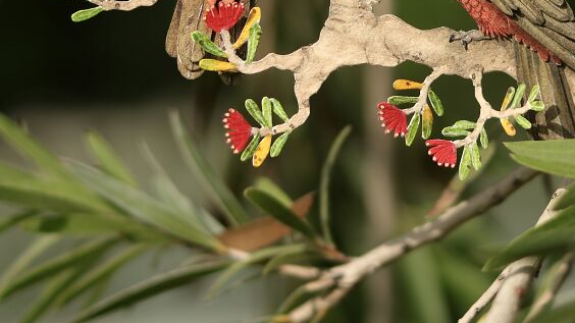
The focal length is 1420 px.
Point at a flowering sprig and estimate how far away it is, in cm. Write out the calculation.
Position in the image: (461, 128)
Opposite edges: (379, 120), (542, 108)
Span in pixels = sqrt((542 - 379)^2 + (120 - 108)^2) = 163 px
Physical span ≈ 5.3 cm
Depth = focal length * physical span / span in pixels = 1420 * 5.3 / 163 = 46.2 cm
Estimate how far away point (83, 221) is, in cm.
54.4
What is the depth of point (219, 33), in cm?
45.5
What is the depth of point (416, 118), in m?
0.456
